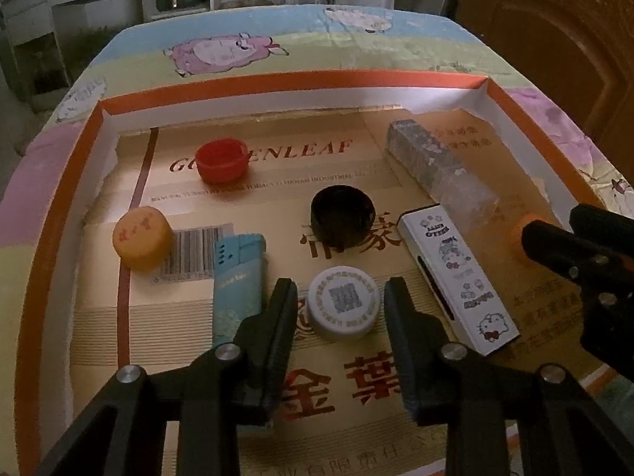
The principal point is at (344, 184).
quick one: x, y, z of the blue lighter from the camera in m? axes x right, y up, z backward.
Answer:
-0.041, -0.033, -0.123
